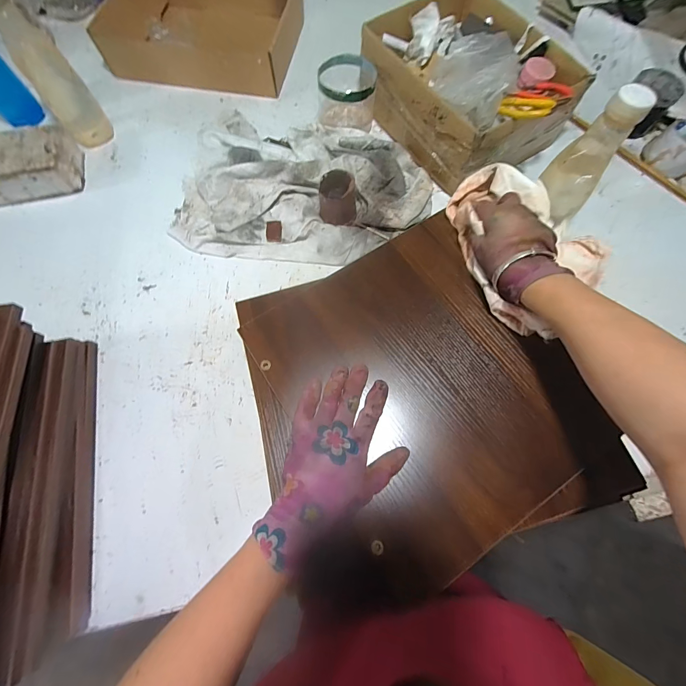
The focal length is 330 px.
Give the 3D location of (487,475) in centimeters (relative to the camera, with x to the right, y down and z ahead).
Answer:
(15.1, 13.8, 34.3)

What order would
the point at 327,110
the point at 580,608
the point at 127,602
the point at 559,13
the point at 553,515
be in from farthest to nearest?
the point at 580,608 > the point at 559,13 > the point at 327,110 > the point at 127,602 > the point at 553,515

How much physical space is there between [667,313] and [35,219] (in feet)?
3.657

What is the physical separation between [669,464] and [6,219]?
0.972m

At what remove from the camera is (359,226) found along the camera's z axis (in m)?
0.554

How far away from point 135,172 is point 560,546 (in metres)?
1.933

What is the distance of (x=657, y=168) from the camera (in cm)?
62.0

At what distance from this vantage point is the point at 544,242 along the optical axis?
355 mm

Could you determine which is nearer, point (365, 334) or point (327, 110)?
point (365, 334)

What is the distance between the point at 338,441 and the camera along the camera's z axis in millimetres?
324

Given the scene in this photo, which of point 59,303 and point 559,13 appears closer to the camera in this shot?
point 59,303

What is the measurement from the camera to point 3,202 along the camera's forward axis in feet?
1.930

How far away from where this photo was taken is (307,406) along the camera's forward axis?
13.93 inches

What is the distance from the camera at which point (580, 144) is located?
1.365 feet

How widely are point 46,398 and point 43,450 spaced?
61 mm

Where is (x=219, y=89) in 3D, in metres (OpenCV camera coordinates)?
(-0.271, -0.556, 0.721)

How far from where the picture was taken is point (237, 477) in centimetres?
43.7

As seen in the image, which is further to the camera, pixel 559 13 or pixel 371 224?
pixel 559 13

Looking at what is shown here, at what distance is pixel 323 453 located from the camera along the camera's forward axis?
32.0 cm

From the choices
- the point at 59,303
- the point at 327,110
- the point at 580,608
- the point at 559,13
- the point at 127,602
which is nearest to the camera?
the point at 127,602

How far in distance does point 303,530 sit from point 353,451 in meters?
0.081

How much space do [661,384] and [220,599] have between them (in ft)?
1.229

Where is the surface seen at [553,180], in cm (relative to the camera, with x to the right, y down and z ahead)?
(28.4, -21.9, 44.2)
